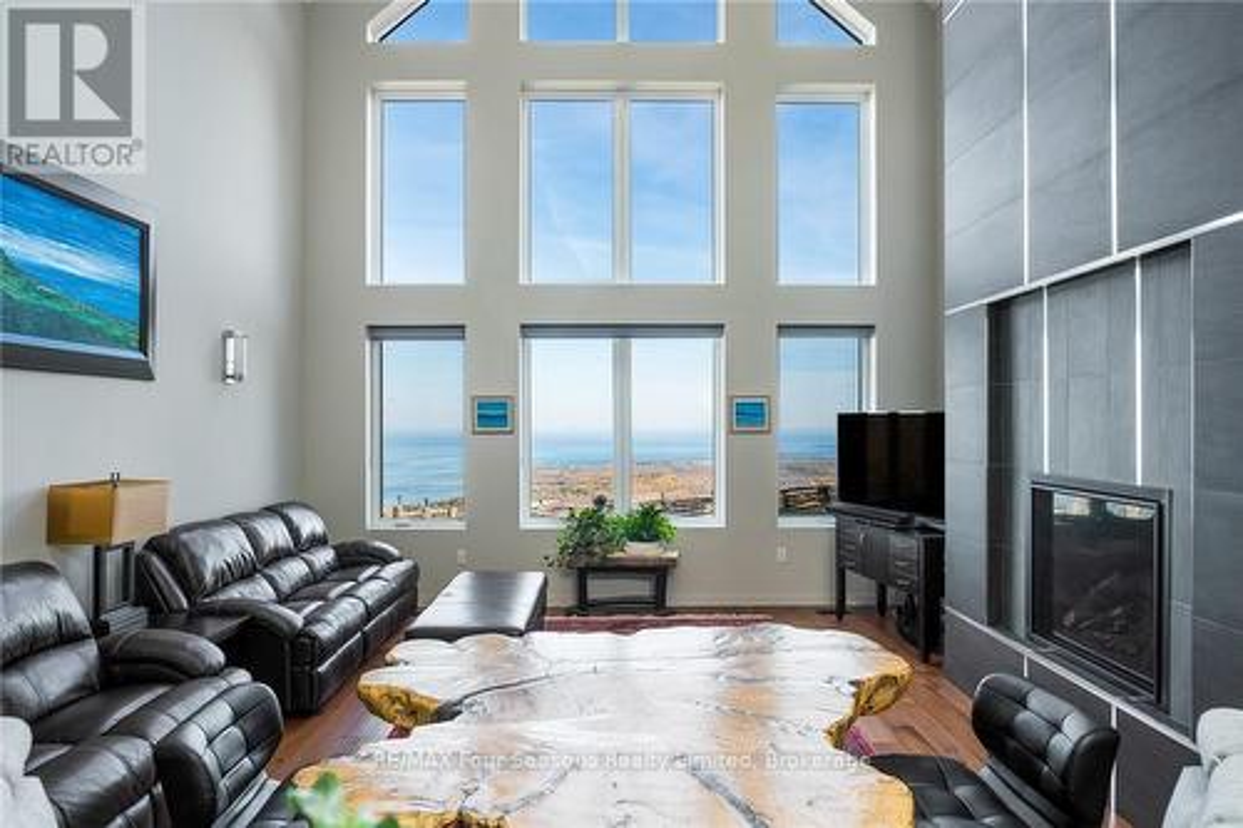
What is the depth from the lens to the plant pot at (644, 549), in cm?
602.7
